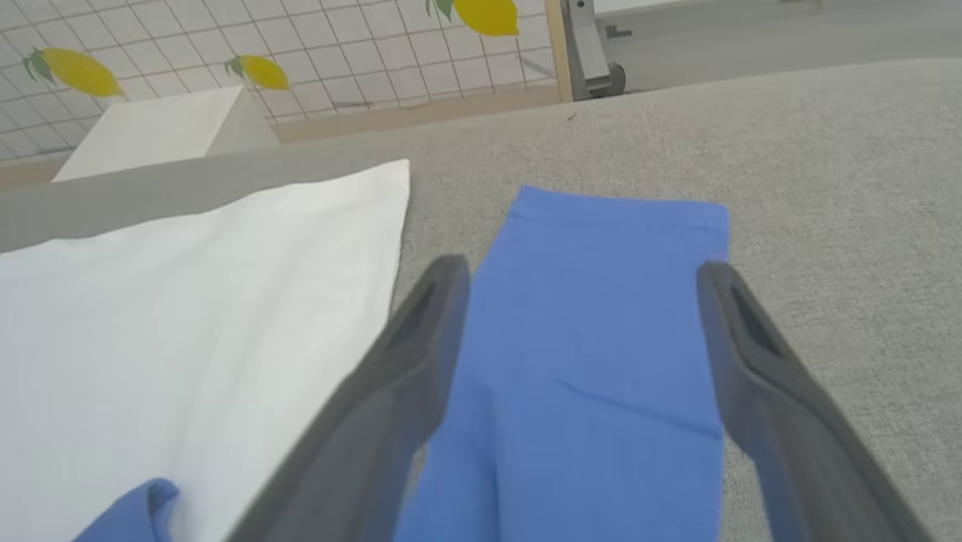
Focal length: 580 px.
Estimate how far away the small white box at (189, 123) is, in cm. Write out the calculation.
Actual span ≈ 24.6 cm
Edge pixels: (80, 142), (261, 112)
Span in the image = sqrt((261 - 80)^2 + (142 - 112)^2) = 183 px
Distance = focal length * actual span / span in the image = 580 * 24.6 / 183 = 78.0 cm
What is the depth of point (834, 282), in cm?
23.6
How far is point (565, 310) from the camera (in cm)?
23.4
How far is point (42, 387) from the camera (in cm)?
23.9
